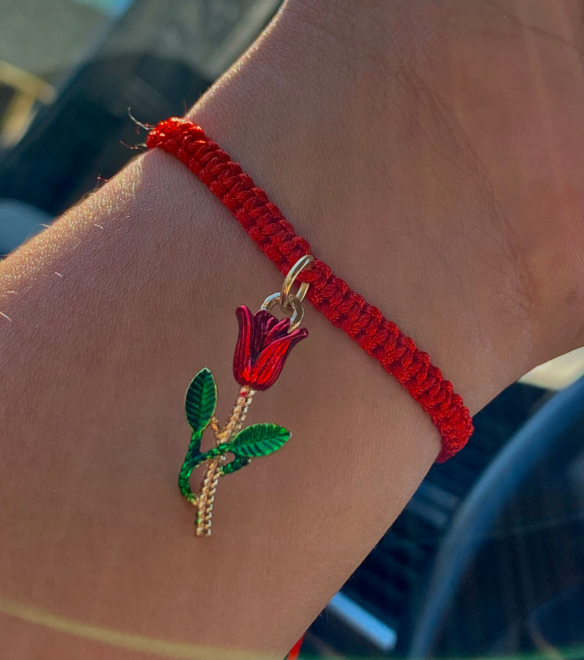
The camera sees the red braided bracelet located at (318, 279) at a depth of 10.8 cm.
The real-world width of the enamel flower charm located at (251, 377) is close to 1.2 cm.
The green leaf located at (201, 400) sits 10.0 cm from the camera.
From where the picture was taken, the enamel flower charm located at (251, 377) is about 10.2 cm away.
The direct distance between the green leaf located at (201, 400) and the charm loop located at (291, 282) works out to 1.7 cm.
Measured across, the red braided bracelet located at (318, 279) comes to 0.4 cm.
